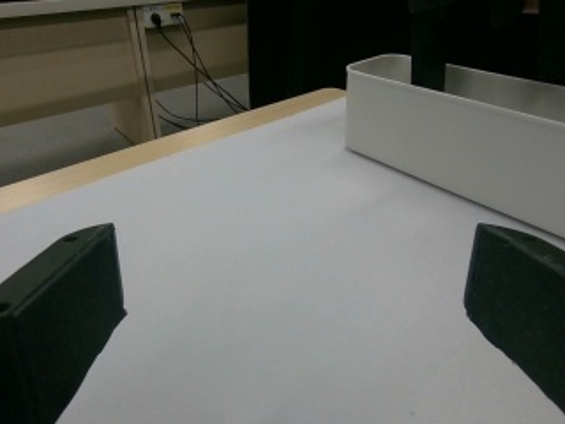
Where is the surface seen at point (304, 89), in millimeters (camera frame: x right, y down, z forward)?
(82, -465, 1458)

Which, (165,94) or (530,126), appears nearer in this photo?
(530,126)

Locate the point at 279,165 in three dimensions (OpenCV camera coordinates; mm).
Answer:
(-4, -53, 438)

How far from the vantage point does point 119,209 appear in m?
0.356

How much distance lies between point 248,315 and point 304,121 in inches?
13.94

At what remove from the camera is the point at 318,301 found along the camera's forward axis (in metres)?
0.271

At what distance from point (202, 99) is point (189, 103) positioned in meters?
0.111

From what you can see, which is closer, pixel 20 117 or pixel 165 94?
pixel 20 117

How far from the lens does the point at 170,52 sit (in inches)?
64.16

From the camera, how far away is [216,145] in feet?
1.560

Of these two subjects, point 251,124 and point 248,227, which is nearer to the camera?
point 248,227

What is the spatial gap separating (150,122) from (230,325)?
167.6 centimetres

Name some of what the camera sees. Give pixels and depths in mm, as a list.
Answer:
- bin (489, 166): 347 mm

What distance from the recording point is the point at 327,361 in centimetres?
23.2

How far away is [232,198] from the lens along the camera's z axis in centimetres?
37.8

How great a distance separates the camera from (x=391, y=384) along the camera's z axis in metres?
0.222

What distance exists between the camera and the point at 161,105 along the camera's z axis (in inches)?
82.95

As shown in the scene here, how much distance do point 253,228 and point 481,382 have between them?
19.8 centimetres
